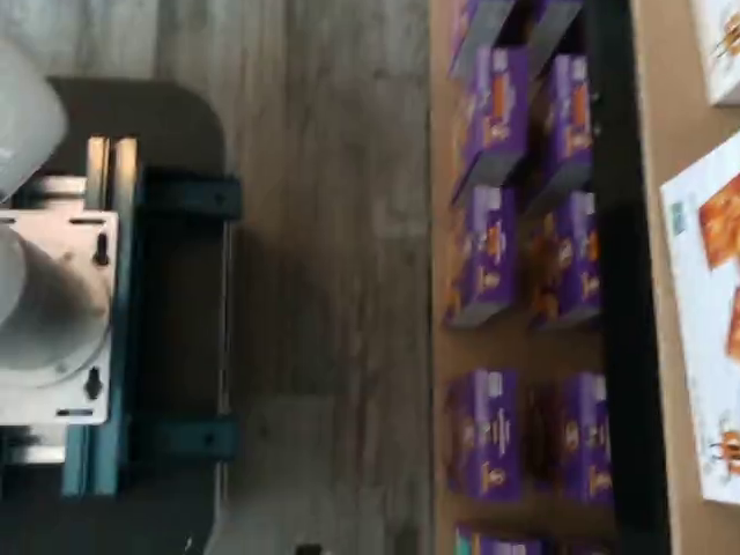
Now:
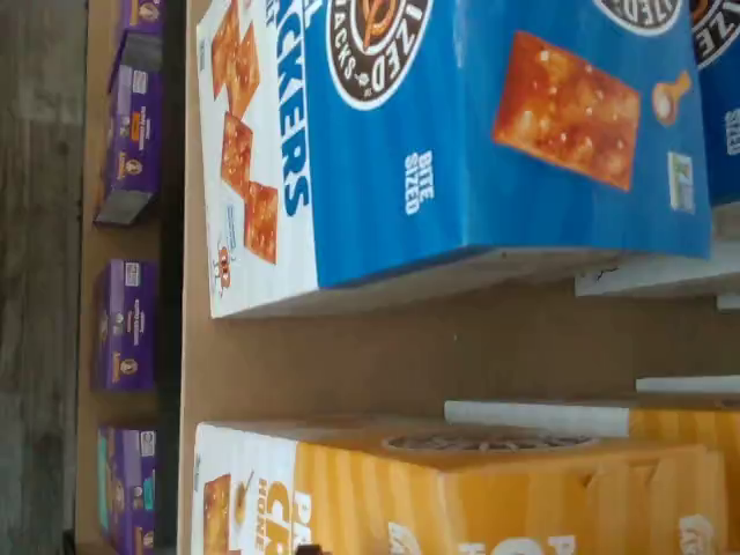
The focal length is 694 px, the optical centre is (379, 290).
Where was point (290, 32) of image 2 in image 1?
out of view
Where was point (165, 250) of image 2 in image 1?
[620, 406]
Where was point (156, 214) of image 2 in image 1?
[498, 314]
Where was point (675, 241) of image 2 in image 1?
out of view
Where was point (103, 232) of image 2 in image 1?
[451, 334]
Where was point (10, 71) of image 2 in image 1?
[367, 191]
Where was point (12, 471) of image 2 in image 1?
out of view
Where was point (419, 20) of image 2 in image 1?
out of view
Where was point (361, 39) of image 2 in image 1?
out of view
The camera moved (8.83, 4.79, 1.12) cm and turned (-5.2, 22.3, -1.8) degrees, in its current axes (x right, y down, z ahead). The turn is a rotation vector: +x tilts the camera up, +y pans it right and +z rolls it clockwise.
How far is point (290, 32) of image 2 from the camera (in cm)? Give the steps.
Match in image 1: out of view, so can't triangulate
Depth by eye ≈ 22.3 cm
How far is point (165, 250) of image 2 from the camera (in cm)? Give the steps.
Match in image 1: (620, 406)
Lens distortion: small
Without the rotation = (620, 406) rotated by (5.2, -22.3, 1.8) degrees = (337, 340)
Disparity in x = 337 - 165 = 172 px
Pixels from centre = 337 - 379 = -42 px
Depth = (focal length * move right - pixels from centre * move ahead) / disparity = (694 * 8.83 - (-42) * 1.12) / 172 = (6128.02 - (-47.04)) / 172 = 6175.06 / 172 = 35.9 cm
